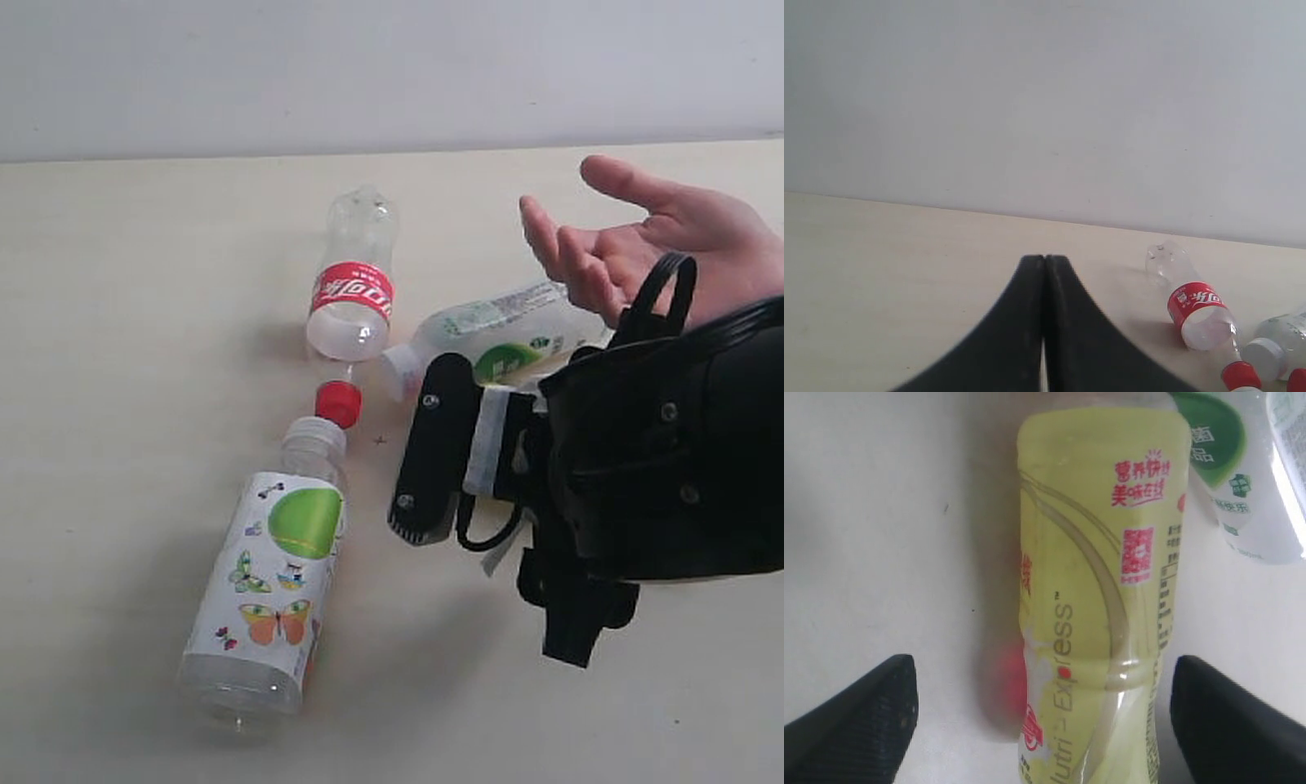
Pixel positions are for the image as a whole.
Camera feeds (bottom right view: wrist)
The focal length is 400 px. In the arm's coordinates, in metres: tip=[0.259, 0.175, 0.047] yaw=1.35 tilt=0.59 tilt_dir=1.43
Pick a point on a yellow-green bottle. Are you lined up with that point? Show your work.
Yellow-green bottle: at (1102, 597)
Where the gripper would land: (955, 608)
Gap right in the image ≈ 0.031 m
Gap up in the image ≈ 0.018 m
Image right, in the arm's axes = (cos(yaw), sin(yaw)) = (cos(1.35), sin(1.35)) = (0.219, 0.976)
Image up, in the arm's axes = (-sin(yaw), cos(yaw)) = (-0.976, 0.219)
Move = gap right × image right + gap up × image up = 0.031 × (0.219, 0.976) + 0.018 × (-0.976, 0.219) = (-0.011, 0.034) m
New position = tip + move = (0.259, 0.175) + (-0.011, 0.034) = (0.248, 0.209) m
Length of the move = √((-0.011)² + 0.034²) = 0.036 m
Lined up (within 0.02 m)? 0.036 ≥ 0.02, so no
